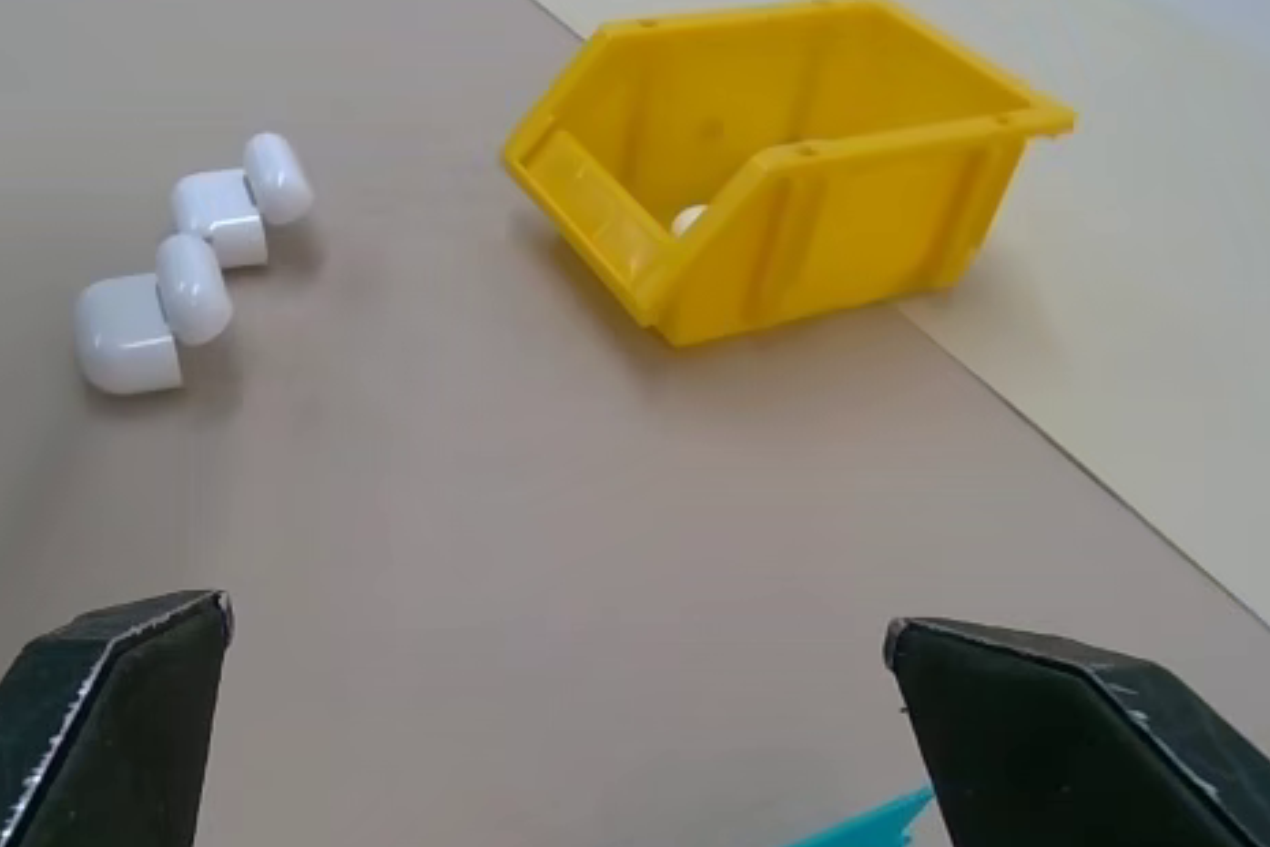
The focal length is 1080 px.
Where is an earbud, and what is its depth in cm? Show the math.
Position in the image: (132, 323)
Edges: (83, 368), (222, 281)
Apparent size = √((222 - 83)² + (368 - 281)²) = 164 px
True size ≈ 5.3 cm
Distance = focal length × true size / apparent size = 1080 × 5.3 / 164 = 34.9 cm
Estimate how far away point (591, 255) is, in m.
0.382
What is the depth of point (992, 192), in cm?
39.5
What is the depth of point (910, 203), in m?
0.379
